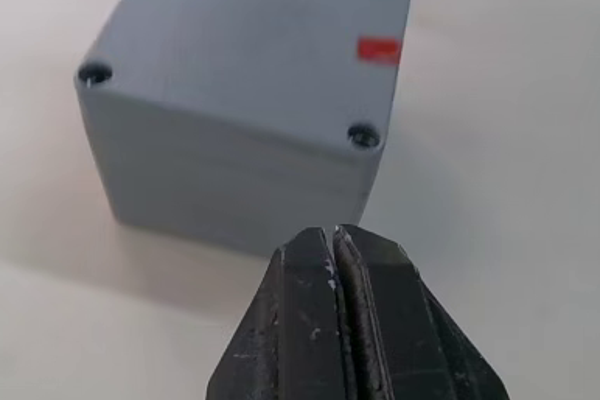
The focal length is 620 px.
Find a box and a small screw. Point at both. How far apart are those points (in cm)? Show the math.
Box: pixel (233, 83), depth ≈ 13.7 cm
Small screw: pixel (95, 72), depth ≈ 14.1 cm
Gap in the image plane ≈ 3.2 cm
Depth gap = 14.1 - 13.7 = 0.4 cm
Total distance = √(gap in the image plane² + depth gap²) = √(3.2² + 0.4²) = 3.2 cm
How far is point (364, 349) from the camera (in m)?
0.067
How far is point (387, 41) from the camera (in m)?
0.149
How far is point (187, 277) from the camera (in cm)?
17.2
